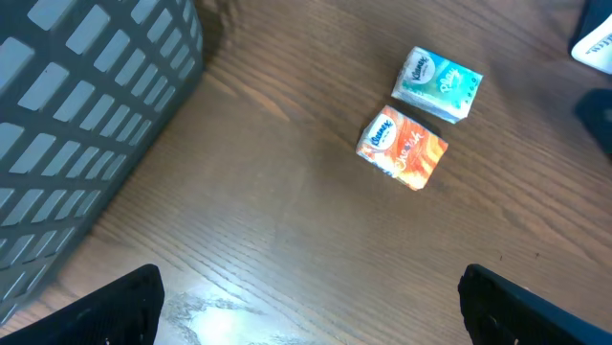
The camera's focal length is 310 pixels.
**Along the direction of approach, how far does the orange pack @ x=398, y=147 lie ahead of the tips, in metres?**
0.209 metres

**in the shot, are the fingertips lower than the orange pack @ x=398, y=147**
yes

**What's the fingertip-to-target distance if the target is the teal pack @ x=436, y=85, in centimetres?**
27.4 centimetres

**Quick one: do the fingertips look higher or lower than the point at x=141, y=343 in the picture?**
higher

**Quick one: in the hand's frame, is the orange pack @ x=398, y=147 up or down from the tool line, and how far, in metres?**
0.037 metres down

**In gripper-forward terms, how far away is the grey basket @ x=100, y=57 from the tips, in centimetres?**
11.7 centimetres

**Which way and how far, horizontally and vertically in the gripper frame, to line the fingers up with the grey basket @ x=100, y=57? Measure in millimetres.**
119 millimetres to the left; 54 millimetres up

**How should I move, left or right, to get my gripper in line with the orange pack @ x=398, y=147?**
right

